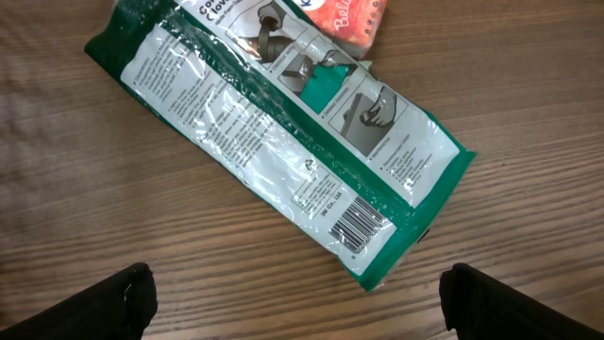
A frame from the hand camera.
Q: Follow the gripper's pointing line: does it get within 2cm of the package at 349,159? Write 1 for yes and 0 for no.
A: 0
Q: In gripper-forward terms, how far away is the package at 349,159 from the tips?
A: 13.5cm
